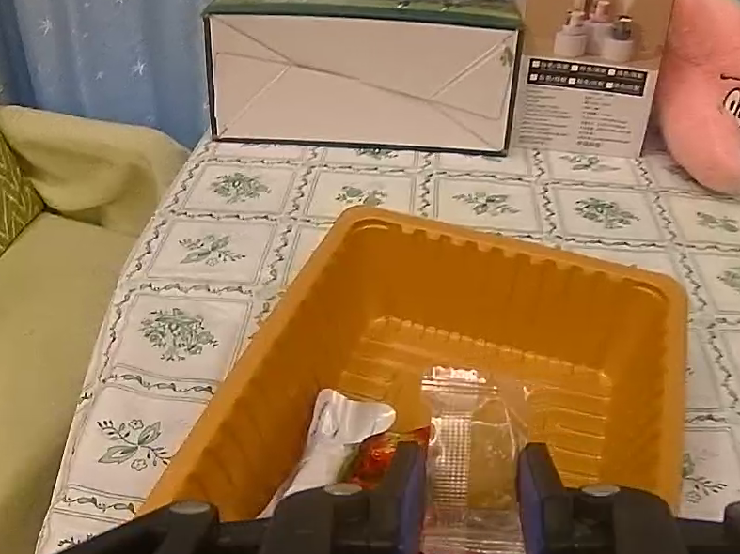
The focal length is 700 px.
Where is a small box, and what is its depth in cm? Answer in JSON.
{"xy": [593, 47], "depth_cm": 59.8}
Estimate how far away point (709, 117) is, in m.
0.623
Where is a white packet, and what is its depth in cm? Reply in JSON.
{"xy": [328, 445], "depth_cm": 34.3}
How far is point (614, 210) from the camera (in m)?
0.585
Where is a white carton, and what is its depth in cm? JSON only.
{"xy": [357, 70], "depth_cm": 58.1}
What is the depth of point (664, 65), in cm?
65.0
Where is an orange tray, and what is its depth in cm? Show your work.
Location: (643, 352)
Opposite edges: (232, 366), (687, 350)
Size in the image = √((687 - 232)² + (366 - 350)²) = 455 px
Physical size ≈ 23.6 cm
Depth = focal length · physical size / size in the image = 700 · 23.6 / 455 = 36.3 cm
